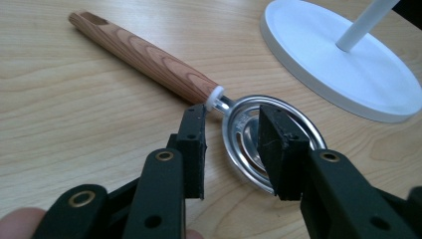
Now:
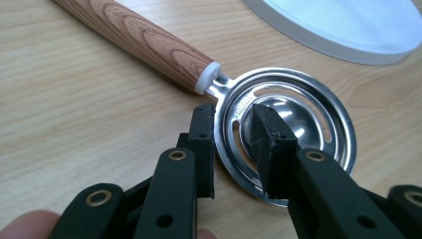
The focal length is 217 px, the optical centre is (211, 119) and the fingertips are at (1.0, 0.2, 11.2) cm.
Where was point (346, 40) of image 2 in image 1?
[364, 100]
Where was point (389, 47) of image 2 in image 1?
[398, 108]
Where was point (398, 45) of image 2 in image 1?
[404, 107]
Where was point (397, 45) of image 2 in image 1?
[404, 107]
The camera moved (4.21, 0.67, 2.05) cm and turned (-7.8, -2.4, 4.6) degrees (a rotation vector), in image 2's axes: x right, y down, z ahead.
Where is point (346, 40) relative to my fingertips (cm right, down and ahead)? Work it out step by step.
Same point in image 1: (364, 100)
Lens distortion: small
With the camera's turn undone = (364, 100) rotated by (7.8, 2.4, -4.6) degrees = (379, 55)
Shift in x = 379 - 346 = 33 px
Pixels from centre = 379 - 211 = 168 px
Depth = (focal length · move right - pixels from centre · move ahead) / shift = (217 · 4.21 - 168 · 2.05) / 33 = (913.57 - 344.4) / 33 = 569.17 / 33 = 17.2 cm
Right of the camera ≈ 10.9 cm
Down from the camera ≈ -6.4 cm
Offset = (right, down, depth) - fingertips = (10.9, -6.4, 17.2) - (1.0, 0.2, 11.2) = (9.9, -6.6, 6.0) cm
Would the fingertips close on that exact spot? no
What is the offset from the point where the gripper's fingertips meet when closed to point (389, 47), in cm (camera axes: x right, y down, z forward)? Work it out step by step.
Same point in image 1: (398, 108)
Lens distortion: small
With the camera's turn undone = (398, 108) rotated by (7.8, 2.4, -4.6) degrees = (416, 61)
Shift in x = 416 - 389 = 27 px
Pixels from centre = 416 - 211 = 205 px
Depth = (focal length · move right - pixels from centre · move ahead) / shift = (217 · 4.21 - 205 · 2.05) / 27 = (913.57 - 420.25) / 27 = 493.32 / 27 = 18.3 cm
Right of the camera ≈ 15.3 cm
Down from the camera ≈ -6.2 cm
Offset = (right, down, depth) - fingertips = (15.3, -6.2, 18.3) - (1.0, 0.2, 11.2) = (14.3, -6.4, 7.1) cm
Would the fingertips close on that exact spot? no
